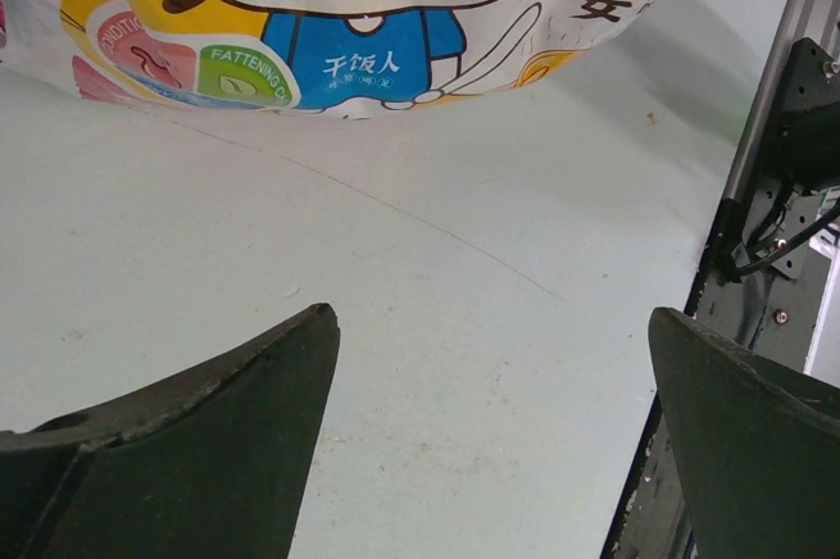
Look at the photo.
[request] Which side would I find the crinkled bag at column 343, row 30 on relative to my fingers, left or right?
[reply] left
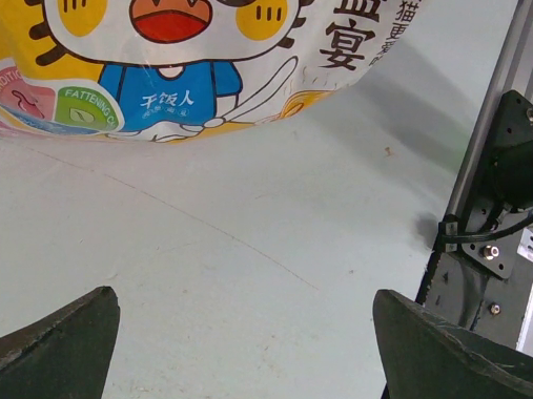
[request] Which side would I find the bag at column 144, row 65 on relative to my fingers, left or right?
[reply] left
